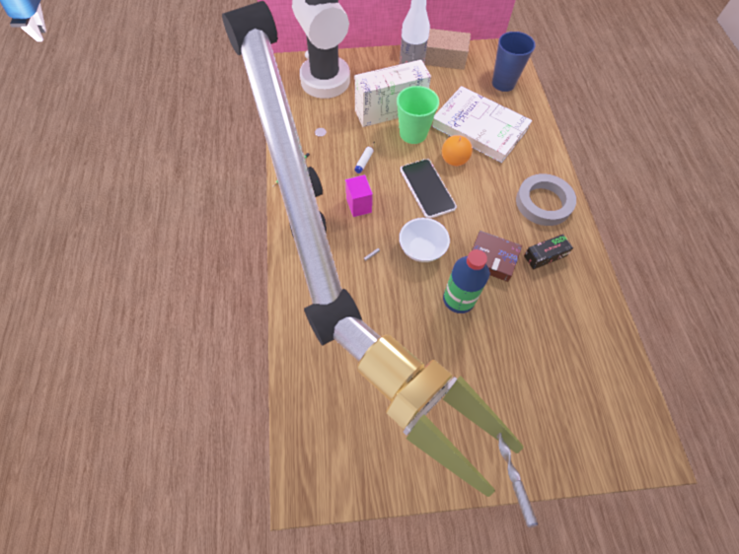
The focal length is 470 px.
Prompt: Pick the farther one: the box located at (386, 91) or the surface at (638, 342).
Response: The box located at (386, 91)

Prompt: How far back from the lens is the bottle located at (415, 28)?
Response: 102.1 centimeters

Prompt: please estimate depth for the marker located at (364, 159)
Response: 102.4 centimeters

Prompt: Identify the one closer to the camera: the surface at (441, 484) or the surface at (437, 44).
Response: The surface at (441, 484)

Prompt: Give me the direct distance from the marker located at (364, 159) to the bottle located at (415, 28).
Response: 30.2 centimeters

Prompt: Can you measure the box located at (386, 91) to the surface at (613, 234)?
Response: 121.4 centimeters

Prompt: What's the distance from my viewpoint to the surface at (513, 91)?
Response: 115.1 centimeters

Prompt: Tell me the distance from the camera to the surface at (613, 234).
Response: 181.1 centimeters

